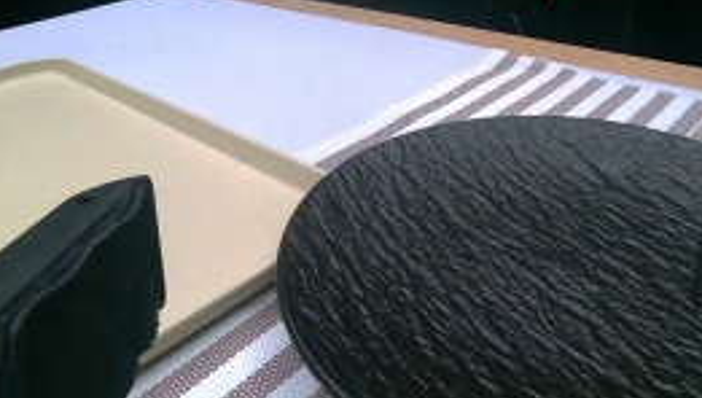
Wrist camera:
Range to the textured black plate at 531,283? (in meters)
0.215
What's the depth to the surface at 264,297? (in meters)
0.237
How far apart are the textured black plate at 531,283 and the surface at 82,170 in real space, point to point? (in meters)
0.255
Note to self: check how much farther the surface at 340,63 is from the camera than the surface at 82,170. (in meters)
0.127
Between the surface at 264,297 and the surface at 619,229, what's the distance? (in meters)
0.147
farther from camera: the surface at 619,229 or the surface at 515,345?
surface at 619,229
